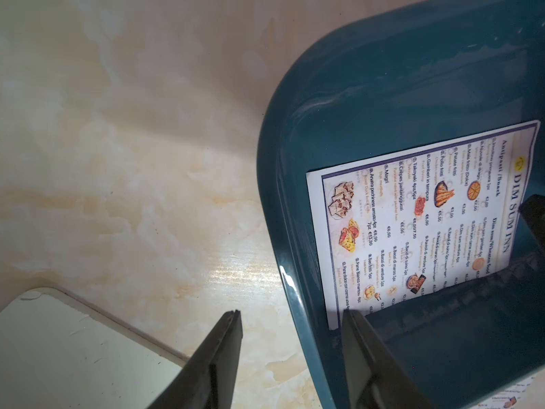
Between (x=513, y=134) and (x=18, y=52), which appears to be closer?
(x=18, y=52)

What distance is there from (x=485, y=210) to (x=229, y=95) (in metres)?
0.23

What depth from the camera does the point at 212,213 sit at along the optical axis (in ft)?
0.54

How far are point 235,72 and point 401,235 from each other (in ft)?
0.55

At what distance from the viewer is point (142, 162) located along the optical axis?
0.15 m

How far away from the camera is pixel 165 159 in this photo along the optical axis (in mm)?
150

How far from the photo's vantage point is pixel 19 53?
0.12 m

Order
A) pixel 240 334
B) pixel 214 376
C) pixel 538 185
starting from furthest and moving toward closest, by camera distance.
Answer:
pixel 538 185
pixel 240 334
pixel 214 376

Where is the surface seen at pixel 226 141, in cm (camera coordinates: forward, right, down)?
(15.2, -3.0, -3.9)

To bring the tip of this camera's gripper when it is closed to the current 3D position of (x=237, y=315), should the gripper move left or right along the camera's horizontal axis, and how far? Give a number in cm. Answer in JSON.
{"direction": "left", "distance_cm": 2.1}

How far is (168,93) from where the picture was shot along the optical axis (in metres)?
0.14

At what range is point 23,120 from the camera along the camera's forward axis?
0.435ft

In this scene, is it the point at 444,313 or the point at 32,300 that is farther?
the point at 444,313

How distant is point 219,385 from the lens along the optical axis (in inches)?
3.04

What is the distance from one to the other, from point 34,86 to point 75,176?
4.7 centimetres

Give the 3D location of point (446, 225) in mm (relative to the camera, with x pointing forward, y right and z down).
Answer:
(184, 148, 17)

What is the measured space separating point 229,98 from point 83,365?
21.3cm

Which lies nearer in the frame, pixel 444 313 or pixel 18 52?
pixel 18 52

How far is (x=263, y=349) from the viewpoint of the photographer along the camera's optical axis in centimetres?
21.2

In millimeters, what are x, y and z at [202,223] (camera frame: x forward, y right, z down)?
(167, -49, 12)

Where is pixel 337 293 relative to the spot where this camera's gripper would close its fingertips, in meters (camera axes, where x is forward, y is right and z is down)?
(0.095, 0.048, 0.022)

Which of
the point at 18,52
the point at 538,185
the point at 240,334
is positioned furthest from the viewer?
the point at 538,185

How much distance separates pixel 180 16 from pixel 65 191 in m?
0.12

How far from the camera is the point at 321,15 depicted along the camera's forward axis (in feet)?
0.45

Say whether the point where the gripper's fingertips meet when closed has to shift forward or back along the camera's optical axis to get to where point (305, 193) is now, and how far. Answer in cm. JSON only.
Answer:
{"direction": "forward", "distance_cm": 6.4}

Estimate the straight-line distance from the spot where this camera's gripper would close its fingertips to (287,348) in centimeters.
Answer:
14.3

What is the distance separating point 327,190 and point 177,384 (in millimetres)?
129
